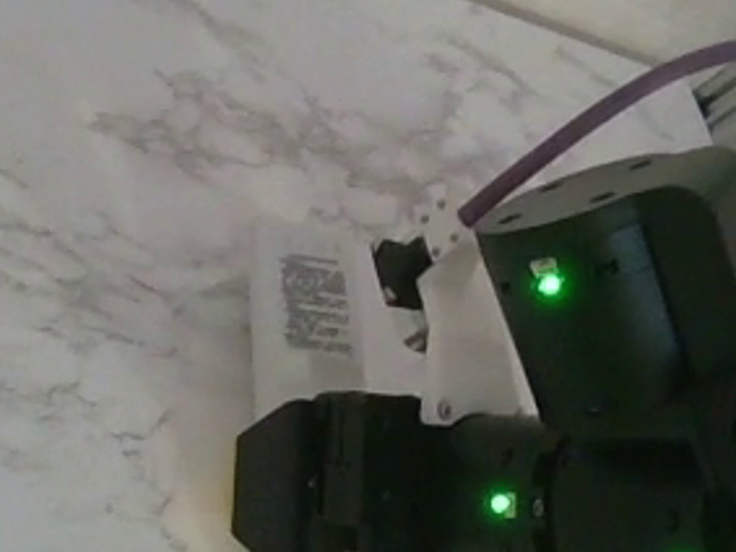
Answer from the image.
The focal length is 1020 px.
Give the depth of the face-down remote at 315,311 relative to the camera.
The face-down remote at 315,311 sits about 45.6 cm away.
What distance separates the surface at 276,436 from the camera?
The depth is 35.6 cm.
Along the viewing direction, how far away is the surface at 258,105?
Close to 52.6 cm.
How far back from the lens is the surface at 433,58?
Roughly 64.7 cm from the viewpoint.
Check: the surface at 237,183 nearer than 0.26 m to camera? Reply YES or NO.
NO.
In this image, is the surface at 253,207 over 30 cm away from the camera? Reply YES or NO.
YES.
